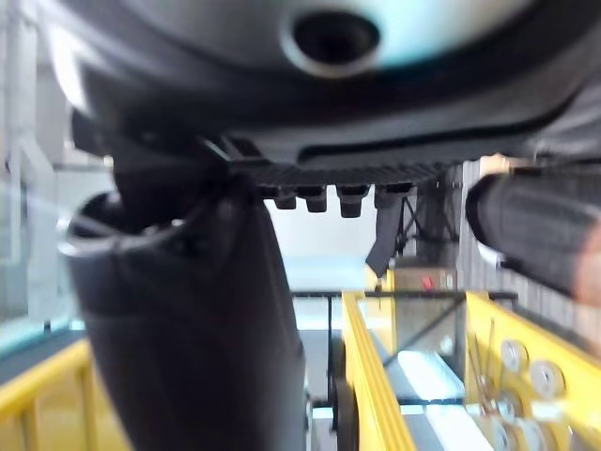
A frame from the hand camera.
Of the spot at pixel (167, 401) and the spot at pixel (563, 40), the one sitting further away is the spot at pixel (167, 401).
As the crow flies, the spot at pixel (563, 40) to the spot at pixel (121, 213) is 9cm.
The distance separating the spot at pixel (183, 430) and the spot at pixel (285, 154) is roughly 7cm.
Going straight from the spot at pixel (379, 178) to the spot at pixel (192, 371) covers 6cm.
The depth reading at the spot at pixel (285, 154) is 6cm.
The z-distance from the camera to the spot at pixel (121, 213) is 6cm.
